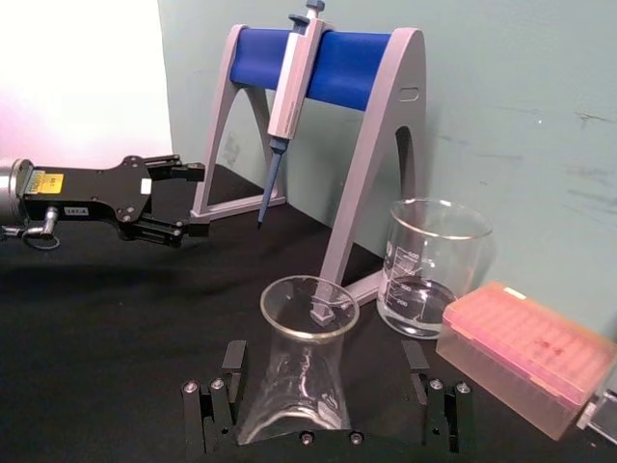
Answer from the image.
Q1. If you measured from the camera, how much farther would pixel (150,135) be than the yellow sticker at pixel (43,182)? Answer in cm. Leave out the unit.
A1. 70.7

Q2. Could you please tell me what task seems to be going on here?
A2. Robotic handling of lab glassware

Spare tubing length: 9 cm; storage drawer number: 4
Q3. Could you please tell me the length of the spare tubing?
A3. The spare tubing is 9 cm long.

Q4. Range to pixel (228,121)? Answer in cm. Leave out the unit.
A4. 77.3

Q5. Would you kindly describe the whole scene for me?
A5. Robot grippers are positioned over a black work surface set up with laboratory equipment. A pipette hangs on a blue and grey stand, with clear glass containers and a pinkish plastic box nearby. A plain, pale wall stands behind them.

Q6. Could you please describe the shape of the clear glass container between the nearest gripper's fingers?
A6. It has a wide base that narrows toward the neck and flares out again at a round rim.

